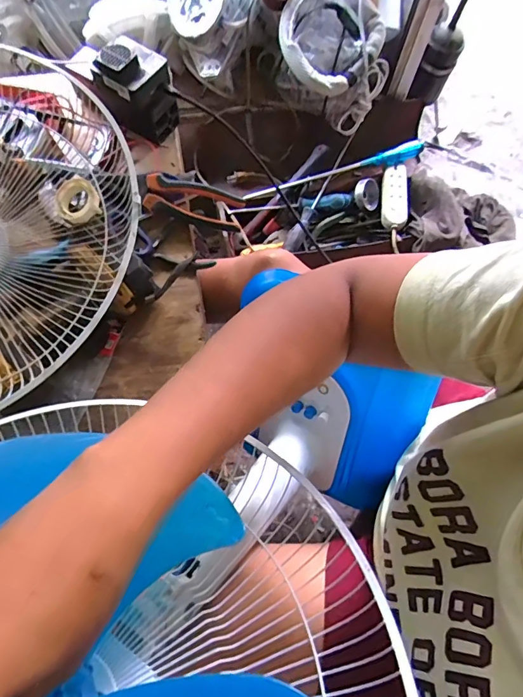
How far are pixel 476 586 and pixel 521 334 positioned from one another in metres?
0.176

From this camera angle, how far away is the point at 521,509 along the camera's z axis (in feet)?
0.758

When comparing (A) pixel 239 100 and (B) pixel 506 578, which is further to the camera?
(A) pixel 239 100

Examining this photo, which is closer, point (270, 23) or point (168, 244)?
point (168, 244)

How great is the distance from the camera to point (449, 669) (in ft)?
0.863

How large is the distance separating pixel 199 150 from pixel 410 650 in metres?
0.862

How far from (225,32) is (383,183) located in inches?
15.61

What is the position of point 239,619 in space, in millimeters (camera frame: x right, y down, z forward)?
(-16, 199, 315)

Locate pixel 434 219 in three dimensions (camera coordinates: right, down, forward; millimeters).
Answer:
(338, -251, 835)

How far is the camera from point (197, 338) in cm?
53.0

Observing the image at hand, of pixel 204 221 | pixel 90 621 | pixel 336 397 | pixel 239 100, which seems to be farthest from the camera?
pixel 239 100

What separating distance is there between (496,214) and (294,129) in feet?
1.610

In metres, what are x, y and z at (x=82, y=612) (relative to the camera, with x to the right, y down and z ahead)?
(-0.073, 0.108, 0.175)

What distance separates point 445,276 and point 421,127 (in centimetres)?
108.6

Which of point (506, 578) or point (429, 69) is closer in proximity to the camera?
point (506, 578)

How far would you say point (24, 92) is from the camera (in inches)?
24.38

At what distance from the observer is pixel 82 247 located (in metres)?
0.478

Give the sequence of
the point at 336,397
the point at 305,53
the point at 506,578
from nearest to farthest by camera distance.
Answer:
the point at 506,578
the point at 336,397
the point at 305,53

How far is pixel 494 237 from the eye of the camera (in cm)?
94.4

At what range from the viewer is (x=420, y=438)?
1.641ft

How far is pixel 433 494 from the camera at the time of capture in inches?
12.06

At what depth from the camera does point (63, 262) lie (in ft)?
1.554

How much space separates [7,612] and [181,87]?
3.160 feet
